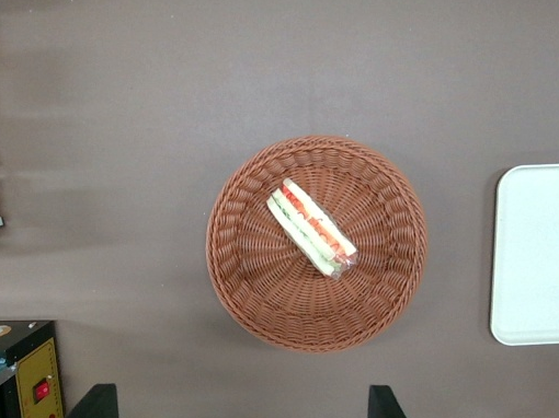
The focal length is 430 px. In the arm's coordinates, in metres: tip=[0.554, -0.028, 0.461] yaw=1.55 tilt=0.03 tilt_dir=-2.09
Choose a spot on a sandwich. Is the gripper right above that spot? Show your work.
Sandwich: pixel (310, 229)
Where the gripper would land: (274, 243)
Offset right in the picture ~ 0.046 m
Offset up in the picture ~ 0.028 m
Picture right, in the arm's axes = (cos(yaw), sin(yaw)) = (cos(1.55), sin(1.55)) = (0.021, 1.000)
Picture up, in the arm's axes = (-sin(yaw), cos(yaw)) = (-1.000, 0.021)
Move = offset right * picture right + offset up * picture up = 0.046 * (0.021, 1.000) + 0.028 * (-1.000, 0.021) = (-0.027, 0.047) m
Target = tip + move = (0.554, -0.028) + (-0.027, 0.047) = (0.527, 0.019) m
Length of the move = sqrt((-0.027)**2 + 0.047**2) = 0.054 m
Lined up (within 0.02 m)? 0.054 >= 0.02, so no
